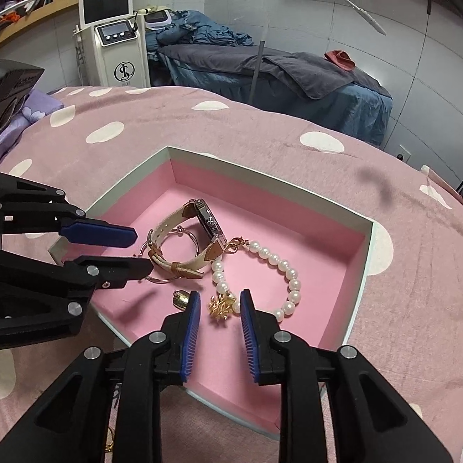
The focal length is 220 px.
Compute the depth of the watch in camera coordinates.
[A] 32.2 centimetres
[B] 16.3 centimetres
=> B
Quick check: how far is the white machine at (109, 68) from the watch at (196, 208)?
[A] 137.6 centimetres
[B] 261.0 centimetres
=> A
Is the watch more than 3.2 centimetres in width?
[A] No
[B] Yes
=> B
